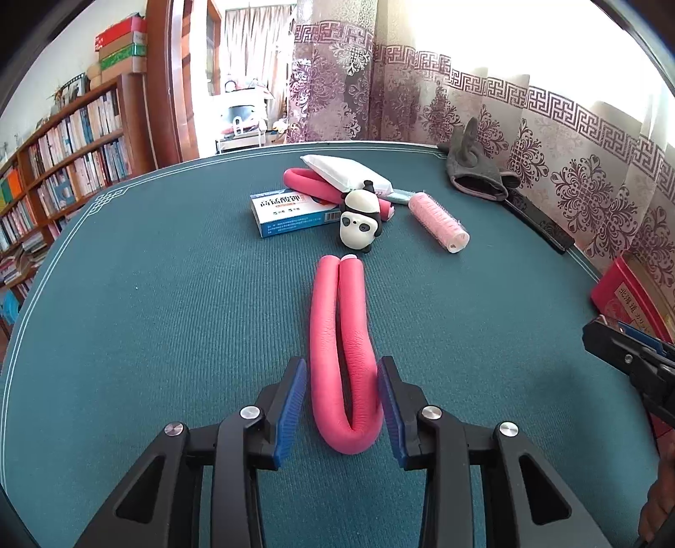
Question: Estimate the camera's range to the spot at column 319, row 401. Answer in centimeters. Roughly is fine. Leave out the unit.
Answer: 11

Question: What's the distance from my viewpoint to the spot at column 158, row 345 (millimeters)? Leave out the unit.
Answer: 140

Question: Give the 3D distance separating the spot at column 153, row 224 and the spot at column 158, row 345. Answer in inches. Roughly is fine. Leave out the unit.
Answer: 7

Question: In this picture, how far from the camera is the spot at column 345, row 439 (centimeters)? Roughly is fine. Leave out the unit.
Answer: 10

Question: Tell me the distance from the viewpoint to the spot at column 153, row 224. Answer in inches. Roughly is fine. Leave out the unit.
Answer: 9

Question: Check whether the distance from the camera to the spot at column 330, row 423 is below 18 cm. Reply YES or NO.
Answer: YES

